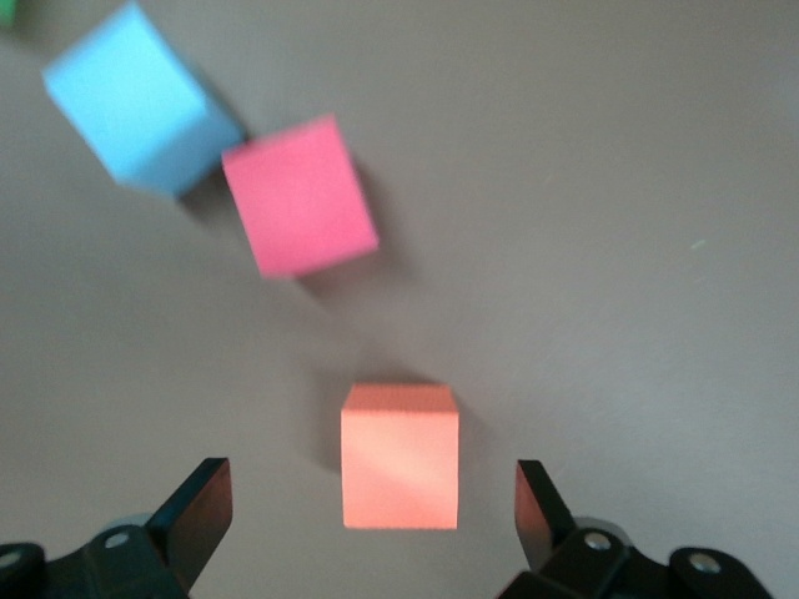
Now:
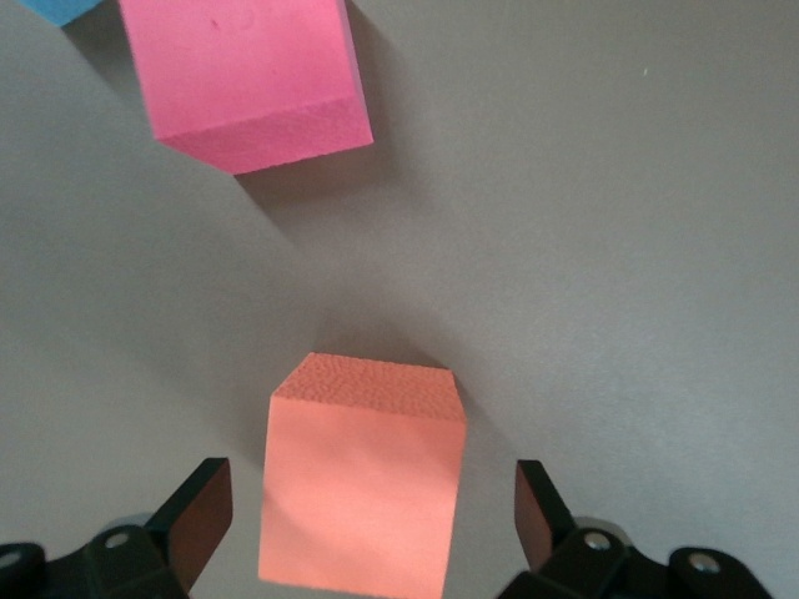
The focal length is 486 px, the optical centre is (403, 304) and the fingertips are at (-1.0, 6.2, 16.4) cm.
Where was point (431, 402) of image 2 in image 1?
[436, 406]
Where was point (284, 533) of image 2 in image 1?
[357, 496]
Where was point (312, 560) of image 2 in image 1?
[377, 512]
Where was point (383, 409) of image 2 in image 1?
[408, 413]
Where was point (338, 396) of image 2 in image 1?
[380, 408]
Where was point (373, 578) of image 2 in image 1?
[414, 519]
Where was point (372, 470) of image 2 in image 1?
[405, 451]
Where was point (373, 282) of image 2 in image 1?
[388, 333]
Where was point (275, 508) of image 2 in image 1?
[351, 481]
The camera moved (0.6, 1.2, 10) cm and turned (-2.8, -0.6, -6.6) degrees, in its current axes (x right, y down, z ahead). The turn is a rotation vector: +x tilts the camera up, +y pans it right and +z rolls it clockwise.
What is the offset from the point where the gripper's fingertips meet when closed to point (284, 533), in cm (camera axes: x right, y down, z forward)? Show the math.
Same point in image 1: (357, 496)
Lens distortion: small
Without the rotation = (357, 496) rotated by (2.8, 0.6, 6.6) degrees = (343, 463)
Shift in y = 463 - 533 = -70 px
Pixels from centre = 463 - 304 = 159 px
Depth = (focal length * move down - pixels from centre * move ahead) / shift = (486 * 1.2 - 159 * 10) / (-70) = (583.2 - 1590) / (-70) = -1006.8 / (-70) = 14.4 cm
Right of the camera = (x - centre x) * depth / focal length = (284 - 403) * 14.4 / 486 = -3.5 cm
Down from the camera = (y - centre y) * depth / focal length = (533 - 304) * 14.4 / 486 = 6.8 cm
From the fingertips = (right, down, depth) - fingertips = (-3.5, 6.8, 14.4) - (-1.0, 6.2, 16.4) = (-2.5, 0.6, -2.0) cm
Between the fingers? maybe
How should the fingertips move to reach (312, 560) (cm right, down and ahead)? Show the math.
Same point in image 1: (377, 512)
Lens distortion: small
Without the rotation = (377, 512) rotated by (2.8, 0.6, 6.6) degrees = (361, 480)
Shift in y = 480 - 560 = -80 px
Pixels from centre = 480 - 304 = 176 px
Depth = (focal length * move down - pixels from centre * move ahead) / shift = (486 * 1.2 - 176 * 10) / (-80) = (583.2 - 1760) / (-80) = -1176.8 / (-80) = 14.7 cm
Right of the camera = (x - centre x) * depth / focal length = (312 - 403) * 14.7 / 486 = -2.8 cm
Down from the camera = (y - centre y) * depth / focal length = (560 - 304) * 14.7 / 486 = 7.7 cm
From the fingertips = (right, down, depth) - fingertips = (-2.8, 7.7, 14.7) - (-1.0, 6.2, 16.4) = (-1.8, 1.5, -1.7) cm
Between the fingers? maybe
